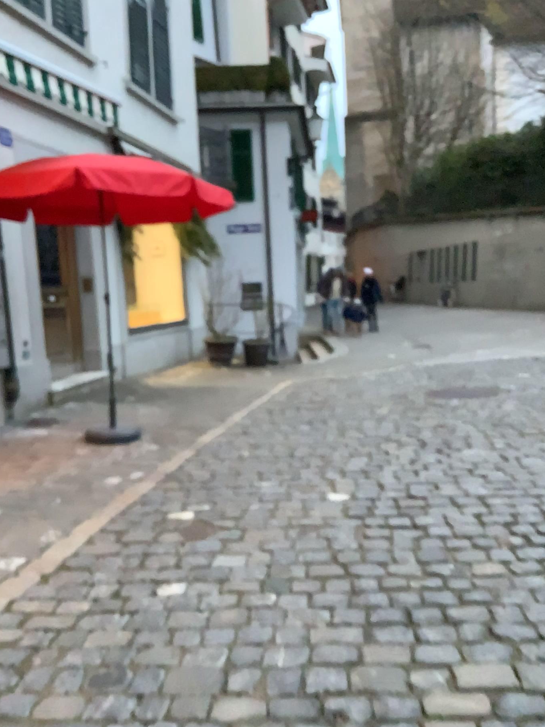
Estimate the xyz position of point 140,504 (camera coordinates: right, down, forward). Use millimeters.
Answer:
(-754, 806, 3685)

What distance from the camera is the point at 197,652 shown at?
222cm

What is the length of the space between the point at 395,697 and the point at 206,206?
3478mm

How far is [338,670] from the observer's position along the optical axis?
6.76 feet

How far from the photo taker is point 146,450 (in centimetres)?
474

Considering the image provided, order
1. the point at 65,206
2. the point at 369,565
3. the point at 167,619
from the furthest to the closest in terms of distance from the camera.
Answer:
the point at 65,206 → the point at 369,565 → the point at 167,619

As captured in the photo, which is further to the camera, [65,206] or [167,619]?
[65,206]

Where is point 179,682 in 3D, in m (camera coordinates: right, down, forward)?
(-0.30, 1.02, 2.06)

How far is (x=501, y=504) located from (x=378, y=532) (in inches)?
28.8

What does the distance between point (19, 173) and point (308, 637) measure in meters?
3.45

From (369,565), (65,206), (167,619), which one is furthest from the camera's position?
(65,206)

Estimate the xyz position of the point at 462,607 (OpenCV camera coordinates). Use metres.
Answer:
(0.70, 0.90, 2.39)

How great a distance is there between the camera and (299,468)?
4.21 meters

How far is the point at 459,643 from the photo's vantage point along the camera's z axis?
215cm

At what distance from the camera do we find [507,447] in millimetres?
4432

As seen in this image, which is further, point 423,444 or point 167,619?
point 423,444

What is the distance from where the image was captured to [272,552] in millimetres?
2977

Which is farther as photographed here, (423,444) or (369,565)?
(423,444)

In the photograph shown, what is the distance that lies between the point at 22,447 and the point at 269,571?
108 inches

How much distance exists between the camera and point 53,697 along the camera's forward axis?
2.04 meters

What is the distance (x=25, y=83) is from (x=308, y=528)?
3.05m

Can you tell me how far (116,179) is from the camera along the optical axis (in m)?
4.20

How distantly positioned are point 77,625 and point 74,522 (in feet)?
3.50
